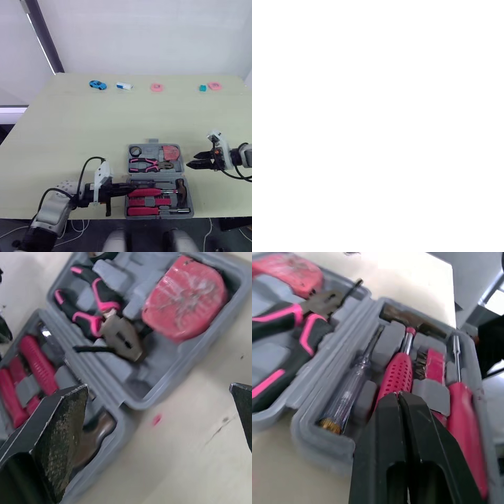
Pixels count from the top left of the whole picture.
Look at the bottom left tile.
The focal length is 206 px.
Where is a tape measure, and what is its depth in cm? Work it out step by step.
Position in the image: (182, 296)
Endpoints: (162, 333), (210, 267)
Apparent span = √((210 − 162)² + (333 − 267)²) = 82 px
Actual span ≈ 5.4 cm
Distance = focal length × actual span ÷ apparent span = 206 × 5.4 ÷ 82 = 13.6 cm
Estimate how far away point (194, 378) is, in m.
0.148
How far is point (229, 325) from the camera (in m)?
0.141
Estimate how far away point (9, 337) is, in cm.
22.4
